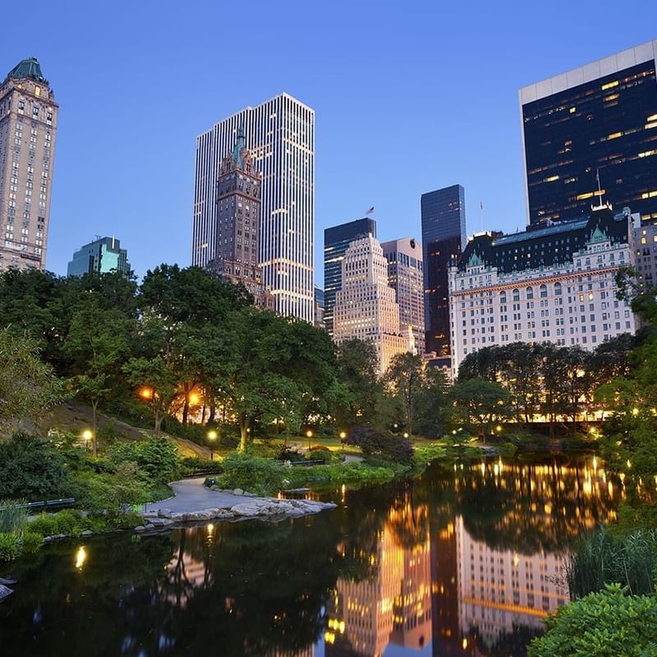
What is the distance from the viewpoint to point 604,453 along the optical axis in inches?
644

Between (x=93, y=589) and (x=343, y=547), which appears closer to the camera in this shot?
(x=93, y=589)

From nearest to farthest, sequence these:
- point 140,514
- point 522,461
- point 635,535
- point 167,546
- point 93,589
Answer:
point 635,535
point 93,589
point 167,546
point 140,514
point 522,461

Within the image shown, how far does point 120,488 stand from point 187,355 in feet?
67.2

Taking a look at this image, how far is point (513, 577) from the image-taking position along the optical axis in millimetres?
17375

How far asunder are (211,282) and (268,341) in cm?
1243

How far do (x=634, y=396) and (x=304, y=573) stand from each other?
11.0m

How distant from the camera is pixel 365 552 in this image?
20.1 meters

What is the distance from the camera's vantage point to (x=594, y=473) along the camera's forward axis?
148ft

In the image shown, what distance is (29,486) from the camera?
70.8ft

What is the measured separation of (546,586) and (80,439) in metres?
31.1

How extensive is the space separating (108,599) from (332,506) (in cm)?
1629

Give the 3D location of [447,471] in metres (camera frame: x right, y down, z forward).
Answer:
(10.56, 12.66, 49.28)

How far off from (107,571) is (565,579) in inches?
527

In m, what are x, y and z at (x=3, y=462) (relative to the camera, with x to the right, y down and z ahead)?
(-12.40, 5.13, 21.30)

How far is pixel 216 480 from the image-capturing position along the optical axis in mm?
33031

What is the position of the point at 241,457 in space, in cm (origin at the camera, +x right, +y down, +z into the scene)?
(-512, 752, 3262)

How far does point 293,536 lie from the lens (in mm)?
21844

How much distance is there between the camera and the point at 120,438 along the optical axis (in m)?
40.1

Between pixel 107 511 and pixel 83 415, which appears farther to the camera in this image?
pixel 83 415

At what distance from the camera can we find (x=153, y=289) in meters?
49.9

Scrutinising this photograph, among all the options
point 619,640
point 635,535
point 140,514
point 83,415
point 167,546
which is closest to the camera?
point 619,640

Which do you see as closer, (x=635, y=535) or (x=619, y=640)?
(x=619, y=640)
